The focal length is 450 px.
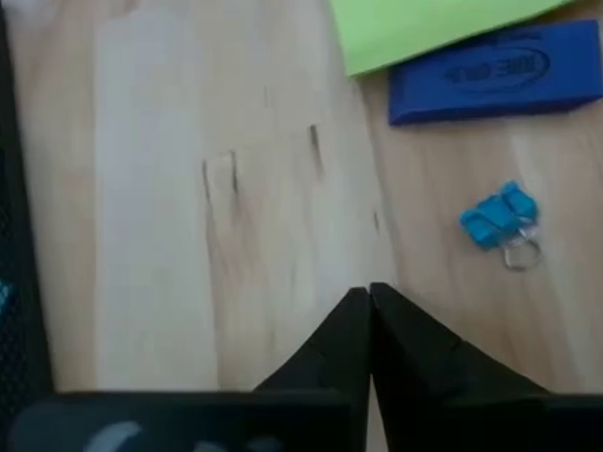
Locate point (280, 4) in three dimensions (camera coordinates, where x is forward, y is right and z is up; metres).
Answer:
(0.135, -0.006, 0.066)

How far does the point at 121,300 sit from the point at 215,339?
3.5cm

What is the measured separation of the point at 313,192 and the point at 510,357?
0.201ft

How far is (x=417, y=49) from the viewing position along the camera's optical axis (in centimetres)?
10.5

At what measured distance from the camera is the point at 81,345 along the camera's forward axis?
5.41 inches

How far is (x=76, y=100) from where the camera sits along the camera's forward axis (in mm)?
162

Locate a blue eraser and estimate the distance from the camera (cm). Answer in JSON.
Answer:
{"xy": [494, 71], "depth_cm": 10.0}

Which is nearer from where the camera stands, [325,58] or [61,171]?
[325,58]

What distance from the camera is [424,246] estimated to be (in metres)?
0.104

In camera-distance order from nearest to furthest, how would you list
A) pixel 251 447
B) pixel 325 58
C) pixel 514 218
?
1. pixel 251 447
2. pixel 514 218
3. pixel 325 58

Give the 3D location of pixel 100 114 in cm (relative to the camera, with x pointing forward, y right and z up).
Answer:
(15.6, -6.7, 3.8)

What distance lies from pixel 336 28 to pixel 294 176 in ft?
0.146

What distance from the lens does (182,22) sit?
0.492 ft

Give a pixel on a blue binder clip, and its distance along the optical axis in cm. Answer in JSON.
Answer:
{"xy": [499, 218], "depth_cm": 9.6}

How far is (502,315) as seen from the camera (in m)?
0.094

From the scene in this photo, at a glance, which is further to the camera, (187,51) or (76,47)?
(76,47)

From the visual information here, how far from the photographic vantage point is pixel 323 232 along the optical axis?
11.5 centimetres

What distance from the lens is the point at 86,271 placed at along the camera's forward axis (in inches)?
5.62

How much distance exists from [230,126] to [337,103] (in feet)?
0.107
